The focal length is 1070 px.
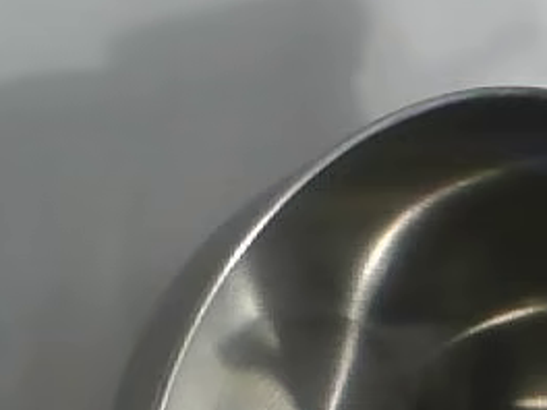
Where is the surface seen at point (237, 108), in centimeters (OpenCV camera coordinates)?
(-1.3, -3.3, 36.8)

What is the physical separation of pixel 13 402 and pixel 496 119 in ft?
0.548

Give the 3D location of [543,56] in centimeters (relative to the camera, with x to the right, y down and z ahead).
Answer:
(10.4, -5.7, 43.3)

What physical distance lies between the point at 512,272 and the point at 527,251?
10 mm

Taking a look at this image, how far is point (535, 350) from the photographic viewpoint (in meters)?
0.362

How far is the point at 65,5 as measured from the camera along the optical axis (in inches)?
13.39

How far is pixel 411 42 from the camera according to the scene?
1.321ft

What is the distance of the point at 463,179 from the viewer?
330 mm

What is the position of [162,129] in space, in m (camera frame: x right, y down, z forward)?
(-0.037, -0.025, 0.354)

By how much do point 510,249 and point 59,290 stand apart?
0.470ft

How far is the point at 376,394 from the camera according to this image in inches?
14.76

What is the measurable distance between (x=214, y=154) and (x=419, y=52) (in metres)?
0.092

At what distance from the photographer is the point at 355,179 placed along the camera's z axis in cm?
32.9

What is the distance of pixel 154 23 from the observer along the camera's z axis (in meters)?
0.354

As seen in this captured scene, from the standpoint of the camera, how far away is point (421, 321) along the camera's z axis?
0.370m

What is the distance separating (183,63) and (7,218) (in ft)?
0.262

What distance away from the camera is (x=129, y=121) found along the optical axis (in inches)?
13.75

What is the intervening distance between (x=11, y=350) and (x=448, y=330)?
0.484 feet
